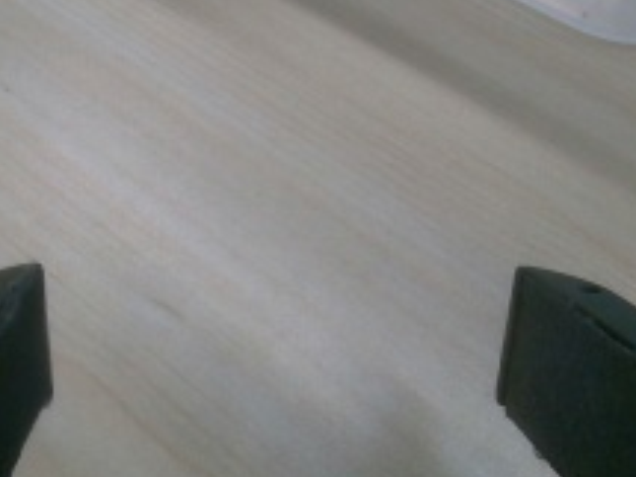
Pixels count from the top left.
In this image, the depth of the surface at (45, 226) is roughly 14cm.
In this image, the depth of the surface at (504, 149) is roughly 16cm.
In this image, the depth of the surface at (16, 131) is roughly 14cm.
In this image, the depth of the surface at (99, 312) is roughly 13cm.
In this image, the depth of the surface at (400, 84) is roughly 16cm.
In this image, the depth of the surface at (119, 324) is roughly 13cm.
